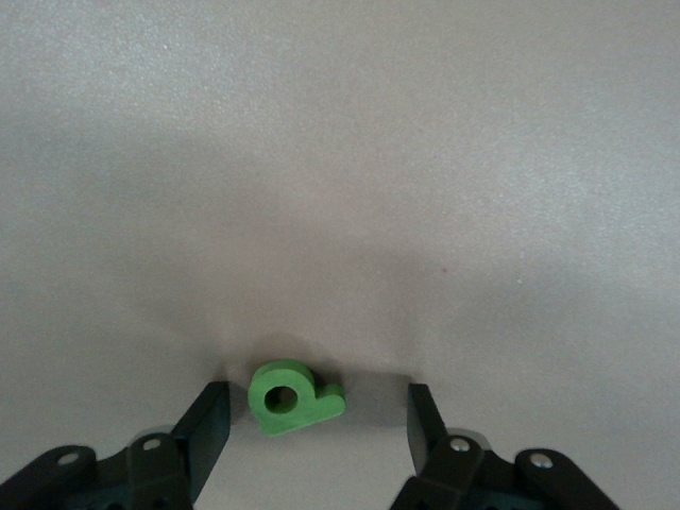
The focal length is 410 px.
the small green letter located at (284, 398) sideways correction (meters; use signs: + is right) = -0.011
